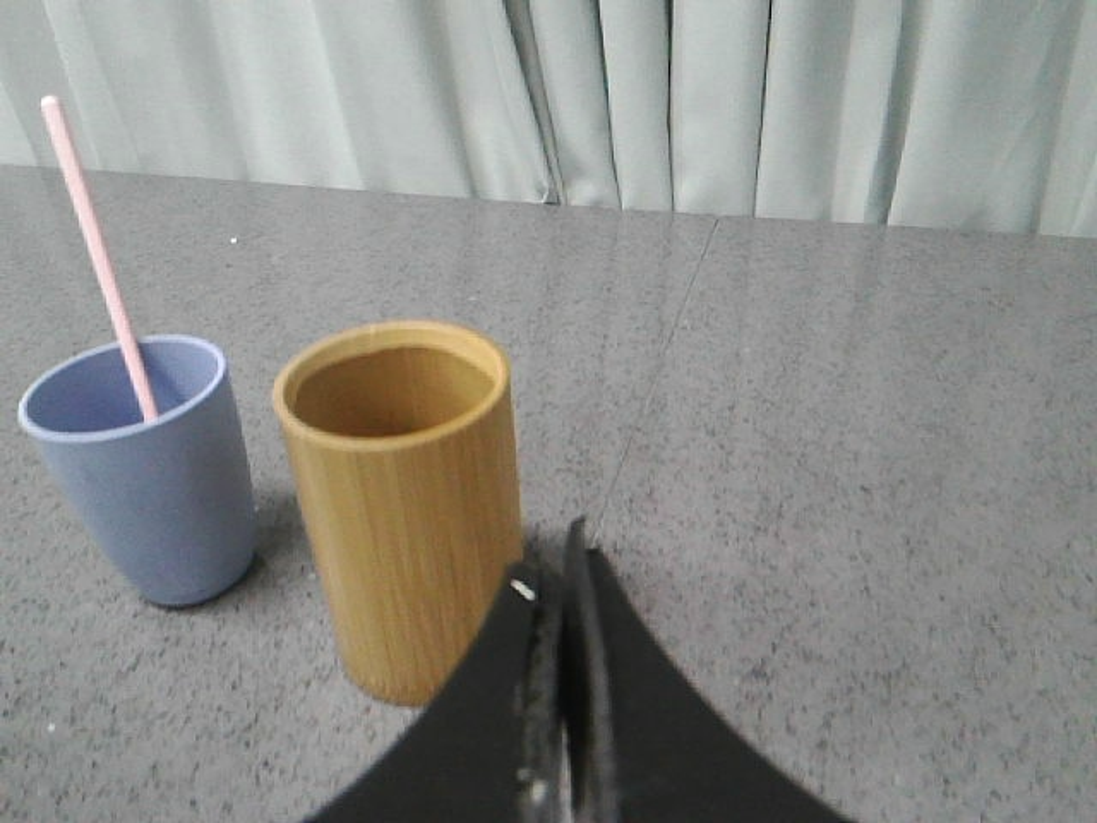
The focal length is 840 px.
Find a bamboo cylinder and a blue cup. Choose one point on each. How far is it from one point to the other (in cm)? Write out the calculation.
Bamboo cylinder: pixel (395, 410), depth ~ 33.8 cm
Blue cup: pixel (158, 489), depth ~ 33.2 cm
Offset across the image ~ 9.6 cm
Depth offset = 33.8 - 33.2 = 0.6 cm
Distance = sqrt(offset across the image**2 + depth offset**2) = sqrt(9.6**2 + 0.6**2) = 9.6 cm
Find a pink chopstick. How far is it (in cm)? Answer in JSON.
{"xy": [52, 107], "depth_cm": 35.2}
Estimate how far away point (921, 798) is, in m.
0.292
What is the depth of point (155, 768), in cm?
31.5
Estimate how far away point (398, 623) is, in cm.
30.3
